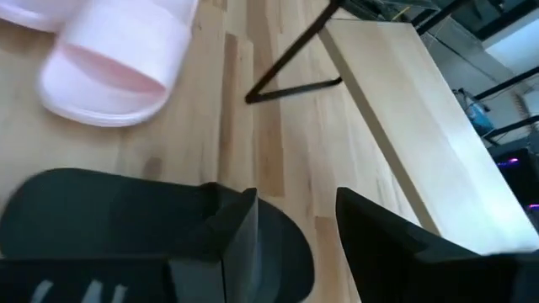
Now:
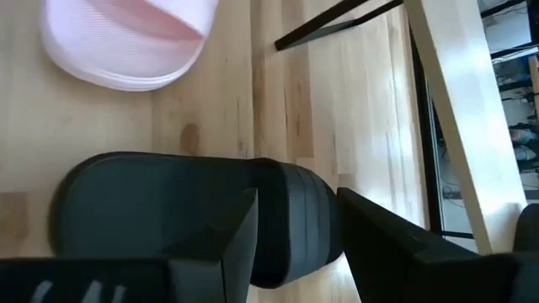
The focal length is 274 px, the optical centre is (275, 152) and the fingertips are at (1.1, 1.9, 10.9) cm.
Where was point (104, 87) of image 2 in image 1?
[78, 123]
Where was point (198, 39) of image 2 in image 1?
[161, 90]
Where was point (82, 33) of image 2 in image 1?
[66, 84]
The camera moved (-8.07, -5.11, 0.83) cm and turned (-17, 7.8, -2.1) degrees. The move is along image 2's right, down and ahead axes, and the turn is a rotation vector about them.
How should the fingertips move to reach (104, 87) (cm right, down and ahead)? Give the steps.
Match in image 1: (78, 123)
Lens distortion: small
Corrected for the turn = (78, 123) rotated by (17, -7.8, 2.1) degrees = (-5, 16)
Parallax in x = -5 - 104 = -109 px
Pixels from centre = -5 - 275 = -280 px
Depth = (focal length · move right - pixels from centre · move ahead) / parallax = (274 · (-8.07) - (-280) · 0.83) / (-109) = (-2211.18 - (-232.4)) / (-109) = -1978.78 / (-109) = 18.2 cm
Right of the camera = (x - centre x) · depth / focal length = (104 - 275) · 18.2 / 274 = -11.4 cm
Down from the camera = (y - centre y) · depth / focal length = (87 - 152) · 18.2 / 274 = -4.3 cm
From the fingertips = (right, down, depth) - fingertips = (-11.4, -4.3, 18.2) - (1.1, 1.9, 10.9) = (-12.5, -6.2, 7.3) cm
Is that point where the fingertips would close? no
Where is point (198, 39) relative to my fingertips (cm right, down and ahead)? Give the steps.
Match in image 1: (161, 90)
Lens distortion: small
Corrected for the turn = (161, 90) rotated by (17, -7.8, 2.1) degrees = (100, -20)
Parallax in x = 100 - 198 = -98 px
Pixels from centre = 100 - 275 = -175 px
Depth = (focal length · move right - pixels from centre · move ahead) / parallax = (274 · (-8.07) - (-175) · 0.83) / (-98) = (-2211.18 - (-145.25)) / (-98) = -2065.93 / (-98) = 21.1 cm
Right of the camera = (x - centre x) · depth / focal length = (198 - 275) · 21.1 / 274 = -5.9 cm
Down from the camera = (y - centre y) · depth / focal length = (39 - 152) · 21.1 / 274 = -8.7 cm
From the fingertips = (right, down, depth) - fingertips = (-5.9, -8.7, 21.1) - (1.1, 1.9, 10.9) = (-7.0, -10.6, 10.2) cm
Is that point where the fingertips would close? no
